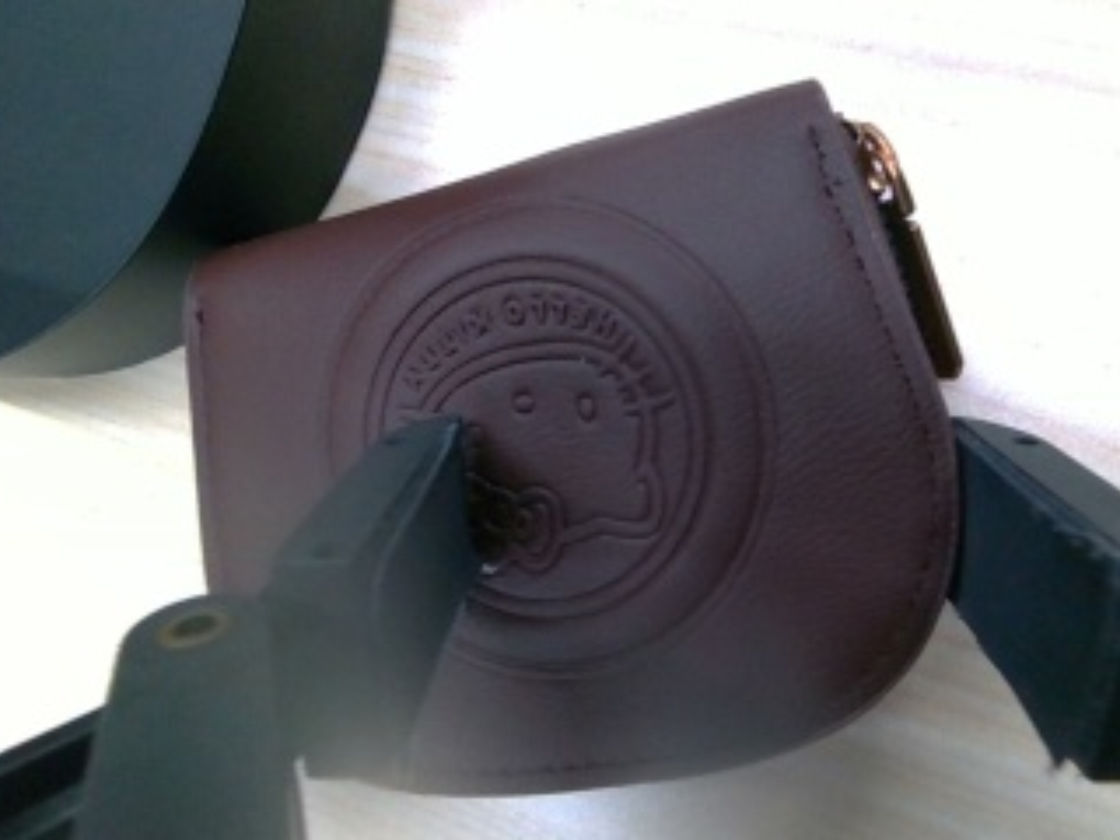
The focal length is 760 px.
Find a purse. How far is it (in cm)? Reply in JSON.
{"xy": [652, 299], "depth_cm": 9.5}
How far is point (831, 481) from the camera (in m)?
0.09
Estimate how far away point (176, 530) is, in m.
0.14
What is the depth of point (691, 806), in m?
0.13
